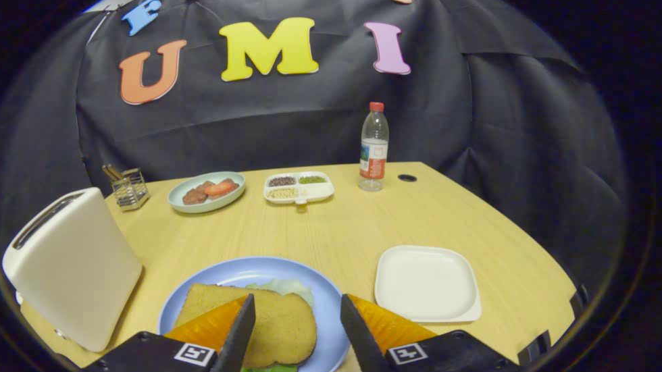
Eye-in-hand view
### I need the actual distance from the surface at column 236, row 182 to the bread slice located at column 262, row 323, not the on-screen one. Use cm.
Roughly 47.6 cm

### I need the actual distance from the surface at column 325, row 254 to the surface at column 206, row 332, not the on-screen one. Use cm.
Roughly 24.1 cm

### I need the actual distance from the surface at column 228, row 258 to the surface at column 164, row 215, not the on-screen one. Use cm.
Roughly 25.9 cm

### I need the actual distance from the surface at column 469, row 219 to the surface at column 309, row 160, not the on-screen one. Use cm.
Roughly 59.6 cm

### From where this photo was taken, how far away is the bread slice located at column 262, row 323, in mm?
Roughly 140 mm

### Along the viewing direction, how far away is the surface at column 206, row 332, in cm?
Roughly 7.1 cm

